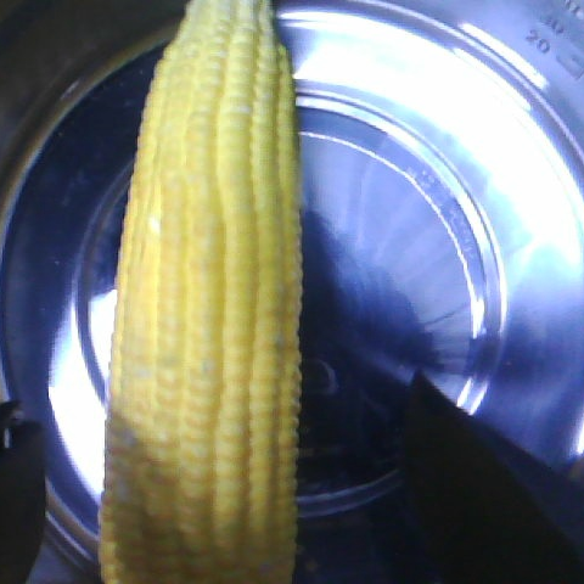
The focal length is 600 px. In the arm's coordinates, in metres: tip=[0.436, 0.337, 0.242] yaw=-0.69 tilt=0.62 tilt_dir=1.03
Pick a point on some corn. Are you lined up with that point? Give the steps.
Corn: pixel (201, 510)
Where the gripper would land if lowered straight down: (221, 442)
Error right in the image ~ -0.004 m
Error up in the image ~ -0.012 m
Image right, in the arm's axes = (cos(yaw), sin(yaw)) = (cos(-0.69), sin(-0.69)) = (0.771, -0.637)
Image up, in the arm's axes = (-sin(yaw), cos(yaw)) = (0.637, 0.771)
Move = error right * image right + error up * image up = -0.004 * (0.771, -0.637) + (-0.012) * (0.637, 0.771) = (-0.011, -0.007) m
Goal = tip + move = (0.436, 0.337) + (-0.011, -0.007) = (0.425, 0.330) m
Distance to move = sqrt((-0.011)**2 + (-0.007)**2) = 0.013 m
Lined up (within 0.02 m)? 0.013 < 0.02, so yes
